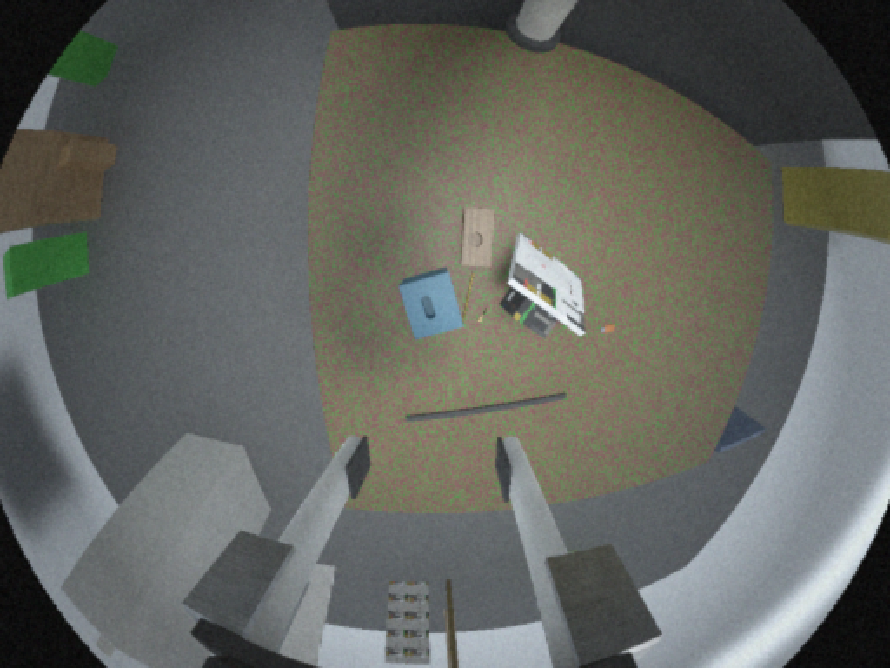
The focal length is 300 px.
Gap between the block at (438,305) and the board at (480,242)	2.0 cm
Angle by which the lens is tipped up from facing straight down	18 degrees
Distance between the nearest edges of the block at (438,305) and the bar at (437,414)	15.2 cm
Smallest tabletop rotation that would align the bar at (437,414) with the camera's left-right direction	6 degrees
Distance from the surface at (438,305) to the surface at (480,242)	11.4 cm
